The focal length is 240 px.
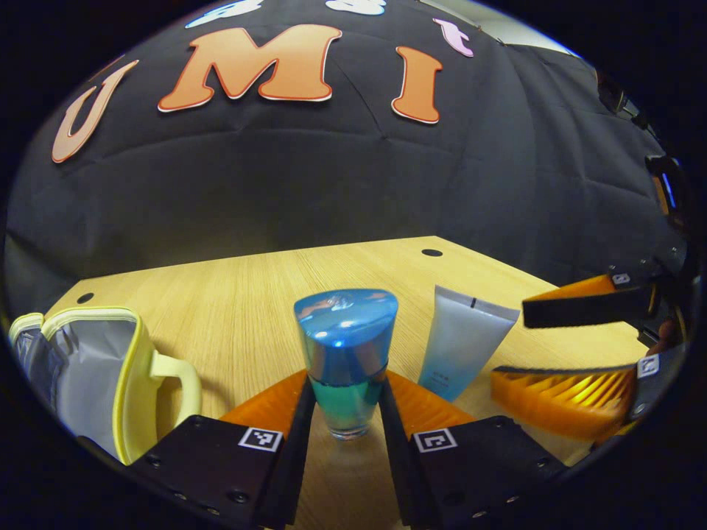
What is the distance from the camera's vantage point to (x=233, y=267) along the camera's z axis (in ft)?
1.56

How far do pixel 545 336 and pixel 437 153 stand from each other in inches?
21.22

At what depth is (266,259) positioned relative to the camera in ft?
1.73

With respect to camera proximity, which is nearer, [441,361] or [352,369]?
[352,369]

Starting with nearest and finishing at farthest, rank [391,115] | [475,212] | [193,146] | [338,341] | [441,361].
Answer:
[338,341] < [441,361] < [193,146] < [391,115] < [475,212]

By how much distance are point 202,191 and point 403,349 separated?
20.24 inches

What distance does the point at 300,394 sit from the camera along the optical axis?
0.327ft

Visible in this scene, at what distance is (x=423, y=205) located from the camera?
678 mm

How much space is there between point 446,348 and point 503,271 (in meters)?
0.46

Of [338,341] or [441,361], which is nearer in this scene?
[338,341]

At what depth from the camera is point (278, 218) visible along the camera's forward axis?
53.0 cm

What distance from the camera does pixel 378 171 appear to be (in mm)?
566

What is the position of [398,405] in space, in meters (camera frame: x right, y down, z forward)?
(0.021, 0.073, 0.089)

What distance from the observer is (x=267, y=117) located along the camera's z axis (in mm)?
386

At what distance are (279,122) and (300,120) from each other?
4.8 centimetres

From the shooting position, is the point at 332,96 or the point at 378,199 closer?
the point at 332,96

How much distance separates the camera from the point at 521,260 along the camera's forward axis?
62.3 cm

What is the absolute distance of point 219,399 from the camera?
16.7cm

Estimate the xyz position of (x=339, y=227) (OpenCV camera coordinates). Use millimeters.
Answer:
(-36, -113, 612)

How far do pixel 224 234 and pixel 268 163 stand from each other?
21.3 cm

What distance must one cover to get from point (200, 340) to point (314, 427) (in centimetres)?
19.7

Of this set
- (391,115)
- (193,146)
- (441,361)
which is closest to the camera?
(441,361)

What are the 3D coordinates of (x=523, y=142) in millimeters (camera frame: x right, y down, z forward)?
(463, -379, 427)
